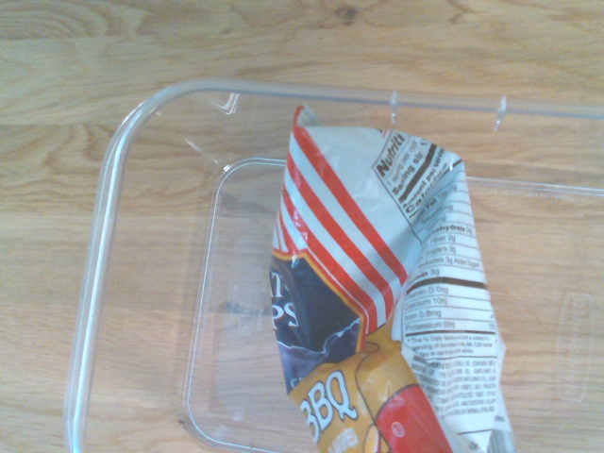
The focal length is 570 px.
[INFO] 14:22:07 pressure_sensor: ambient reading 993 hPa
Give me the range from the camera to the container @ (93,284). Use metres. 0.317 meters from the camera.
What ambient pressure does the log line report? The log reports an ambient pressure of 993 hPa.
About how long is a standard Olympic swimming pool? 50 metres
distance from camera to pixel (575,267)? Use metres. Close to 0.281 meters.
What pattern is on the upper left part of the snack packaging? Red and white stripes
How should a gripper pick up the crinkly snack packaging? Gently pinch a fold or edge
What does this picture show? A crumpled BBQ chip bag lies in a clear plastic bin on a wooden surface.
